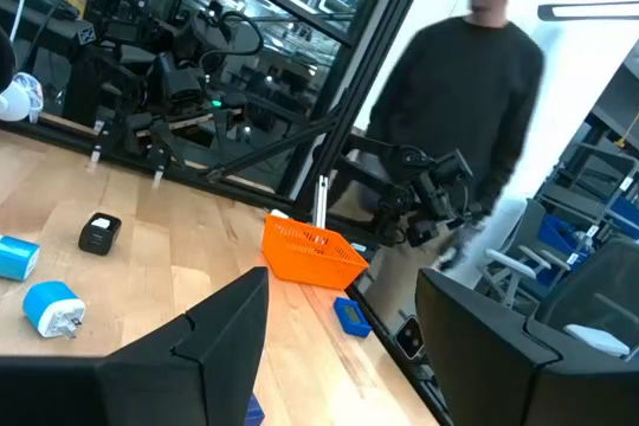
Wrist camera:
- The blue rectangle located at [355, 327] — how far ahead of the fingertips along the approach axis in centimetres?
- 33.3 cm forward.
- need to line up on the blue rectangle located at [355, 327], how much each way
Measure in centimetres.
- Slide 5.6 cm to the right and 25.7 cm down.
